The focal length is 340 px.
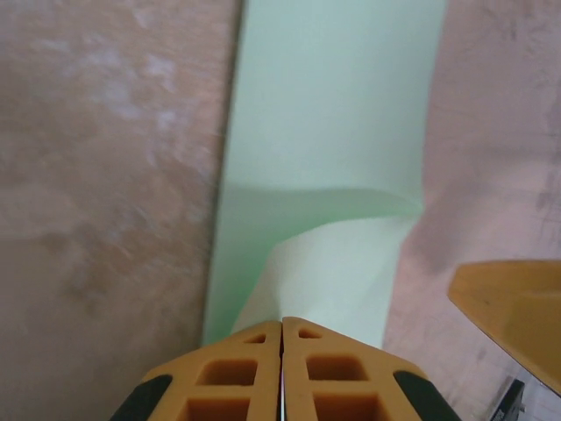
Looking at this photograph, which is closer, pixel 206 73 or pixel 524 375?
pixel 206 73

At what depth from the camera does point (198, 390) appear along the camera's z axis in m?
0.06

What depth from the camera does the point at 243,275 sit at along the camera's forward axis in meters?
0.10

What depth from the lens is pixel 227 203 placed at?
87mm

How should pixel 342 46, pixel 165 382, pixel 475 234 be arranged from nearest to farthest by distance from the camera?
pixel 165 382, pixel 342 46, pixel 475 234

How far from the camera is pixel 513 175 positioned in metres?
0.26

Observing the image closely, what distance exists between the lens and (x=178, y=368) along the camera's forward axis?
2.62 inches

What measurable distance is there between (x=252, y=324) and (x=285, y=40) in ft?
0.25

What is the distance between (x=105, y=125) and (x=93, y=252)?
2.5 cm

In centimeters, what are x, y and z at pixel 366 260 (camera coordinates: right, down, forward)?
(3.6, 2.1, 13.8)

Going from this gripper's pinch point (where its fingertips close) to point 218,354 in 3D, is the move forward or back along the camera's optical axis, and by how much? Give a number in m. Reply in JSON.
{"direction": "back", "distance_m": 0.022}

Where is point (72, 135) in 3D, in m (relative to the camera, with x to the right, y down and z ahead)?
(-0.037, -0.013, 0.062)

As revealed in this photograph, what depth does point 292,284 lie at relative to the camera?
10.9cm

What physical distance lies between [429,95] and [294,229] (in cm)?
9.1

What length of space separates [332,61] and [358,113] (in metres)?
0.02

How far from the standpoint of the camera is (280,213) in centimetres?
10.1

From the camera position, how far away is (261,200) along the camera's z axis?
0.312 ft

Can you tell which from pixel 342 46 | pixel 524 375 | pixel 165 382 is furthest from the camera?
pixel 524 375

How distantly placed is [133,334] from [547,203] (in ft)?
1.41

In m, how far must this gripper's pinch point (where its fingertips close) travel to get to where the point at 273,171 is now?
0.04

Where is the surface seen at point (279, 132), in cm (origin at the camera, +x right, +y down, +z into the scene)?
(0.1, -2.1, 9.5)

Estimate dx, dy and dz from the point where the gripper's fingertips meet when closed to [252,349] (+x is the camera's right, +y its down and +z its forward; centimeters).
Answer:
(-0.6, -0.4, -2.1)

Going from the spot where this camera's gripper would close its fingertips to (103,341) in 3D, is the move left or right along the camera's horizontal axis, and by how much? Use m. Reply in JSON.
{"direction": "left", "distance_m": 0.038}

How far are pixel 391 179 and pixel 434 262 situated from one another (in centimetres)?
7.3

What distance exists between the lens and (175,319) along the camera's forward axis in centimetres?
8.4

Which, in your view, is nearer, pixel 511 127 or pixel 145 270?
pixel 145 270

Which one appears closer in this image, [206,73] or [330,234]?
[206,73]
